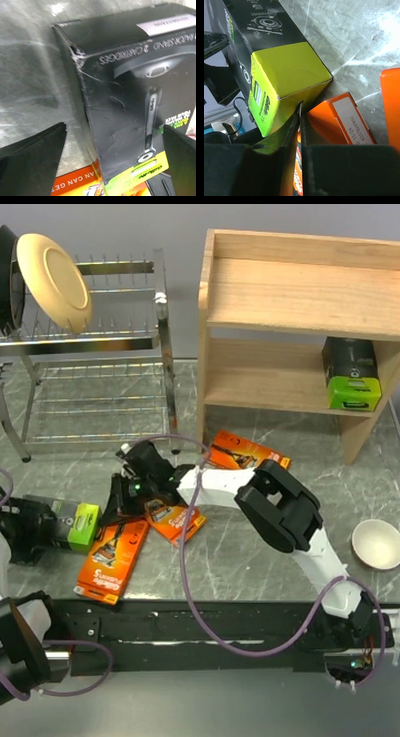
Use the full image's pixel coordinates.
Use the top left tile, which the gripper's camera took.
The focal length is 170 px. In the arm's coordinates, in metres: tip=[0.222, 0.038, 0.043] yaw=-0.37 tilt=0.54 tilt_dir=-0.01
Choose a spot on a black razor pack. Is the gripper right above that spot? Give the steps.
Black razor pack: pixel (144, 92)
Spot straight below the gripper: (114, 127)
Error right in the image ≈ 0.013 m
Error up in the image ≈ 0.044 m
Image right, in the arm's axes = (cos(yaw), sin(yaw)) = (cos(-0.37), sin(-0.37)) = (0.932, -0.362)
Image up, in the arm's axes = (-sin(yaw), cos(yaw)) = (0.362, 0.932)
Move = error right · image right + error up · image up = 0.013 · (0.932, -0.362) + 0.044 · (0.362, 0.932) = (0.028, 0.036) m
New position = tip + move = (0.222, 0.038) + (0.028, 0.036) = (0.250, 0.074) m
Distance to move = √(0.028² + 0.036²) = 0.046 m
Lined up (within 0.02 m)? 0.046 ≥ 0.02, so no
